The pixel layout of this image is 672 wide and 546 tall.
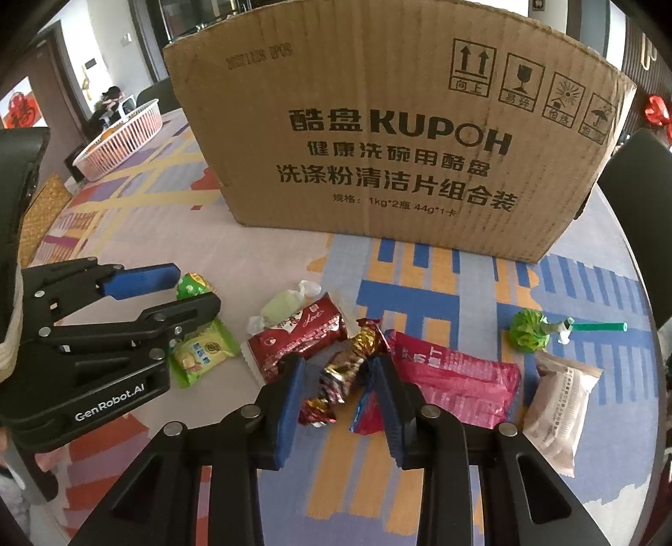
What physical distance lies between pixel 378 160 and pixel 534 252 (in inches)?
4.67

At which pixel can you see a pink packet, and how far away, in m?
(460,381), 0.105 m

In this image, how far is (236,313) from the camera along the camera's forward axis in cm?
15.6

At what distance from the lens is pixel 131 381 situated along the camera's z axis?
0.07 metres

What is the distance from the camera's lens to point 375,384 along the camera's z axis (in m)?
0.10

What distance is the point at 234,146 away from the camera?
0.13m

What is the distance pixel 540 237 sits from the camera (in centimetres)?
12.7

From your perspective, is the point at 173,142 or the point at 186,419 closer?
the point at 186,419

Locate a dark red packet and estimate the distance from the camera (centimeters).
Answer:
[301,338], 12.3 centimeters

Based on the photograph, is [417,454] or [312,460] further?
[312,460]

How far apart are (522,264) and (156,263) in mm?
287

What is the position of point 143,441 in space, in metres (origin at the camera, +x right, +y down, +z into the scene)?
(-0.123, 0.104, 0.109)

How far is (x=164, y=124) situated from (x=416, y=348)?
2.326ft

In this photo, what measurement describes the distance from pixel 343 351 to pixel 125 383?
3.70 inches

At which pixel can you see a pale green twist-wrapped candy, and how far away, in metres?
(279,305), 0.151 metres

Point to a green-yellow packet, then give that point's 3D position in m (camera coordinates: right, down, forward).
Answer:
[203, 353], at (-0.074, 0.043, 0.129)

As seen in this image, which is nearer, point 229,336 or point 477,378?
point 477,378

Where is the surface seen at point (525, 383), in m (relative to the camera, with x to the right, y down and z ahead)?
(0.106, 0.060, 0.111)

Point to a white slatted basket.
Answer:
(121, 140)

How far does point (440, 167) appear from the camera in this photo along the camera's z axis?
0.374 ft

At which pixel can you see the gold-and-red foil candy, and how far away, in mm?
(343, 373), 108 mm

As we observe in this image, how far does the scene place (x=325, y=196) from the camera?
0.15 meters

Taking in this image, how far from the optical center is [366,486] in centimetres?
9.4
